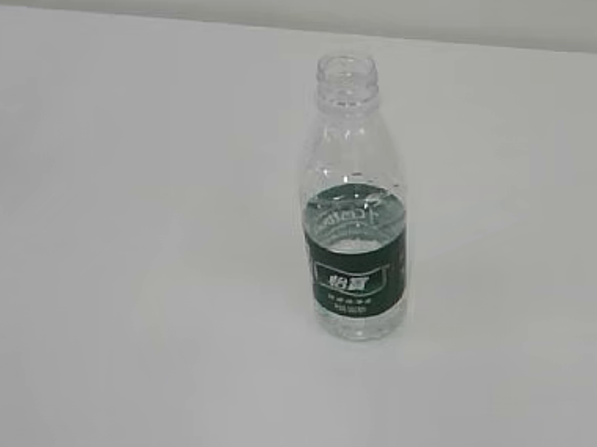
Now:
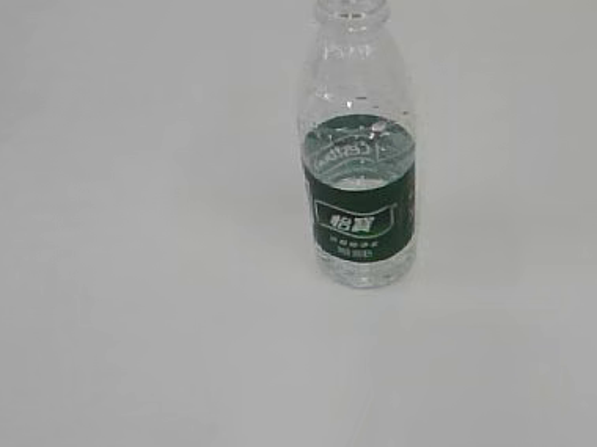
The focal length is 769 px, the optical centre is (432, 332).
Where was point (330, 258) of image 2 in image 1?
[328, 313]
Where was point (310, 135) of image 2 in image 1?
[309, 204]
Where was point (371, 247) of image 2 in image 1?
[365, 303]
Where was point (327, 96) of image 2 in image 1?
[326, 172]
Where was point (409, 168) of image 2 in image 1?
[400, 232]
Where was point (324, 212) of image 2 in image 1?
[323, 272]
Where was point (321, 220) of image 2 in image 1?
[320, 279]
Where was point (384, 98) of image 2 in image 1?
[377, 172]
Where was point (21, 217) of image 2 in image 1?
[41, 278]
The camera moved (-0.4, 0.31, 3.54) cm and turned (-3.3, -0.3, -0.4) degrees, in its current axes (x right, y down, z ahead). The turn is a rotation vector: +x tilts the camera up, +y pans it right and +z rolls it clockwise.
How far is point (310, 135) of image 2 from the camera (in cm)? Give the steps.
Same point in image 1: (309, 204)
Lens distortion: small
Without the rotation = (309, 204) rotated by (3.3, 0.3, 0.4) degrees = (313, 157)
Parallax in y = 157 - 135 = 22 px
Pixels from centre = 157 - 332 = -175 px
Depth = (focal length × move down - pixels from centre × move ahead) / parallax = (769 × 0.31 - (-175) × 3.54) / 22 = (238.39 - (-619.5)) / 22 = 857.89 / 22 = 39.0 cm
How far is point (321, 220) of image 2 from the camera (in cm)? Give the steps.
Same point in image 1: (320, 279)
Lens distortion: small
Without the rotation = (320, 279) rotated by (3.3, 0.3, 0.4) degrees = (324, 234)
Parallax in y = 234 - 220 = 14 px
Pixels from centre = 234 - 332 = -98 px
Depth = (focal length × move down - pixels from centre × move ahead) / parallax = (769 × 0.31 - (-98) × 3.54) / 14 = (238.39 - (-346.92)) / 14 = 585.31 / 14 = 41.8 cm
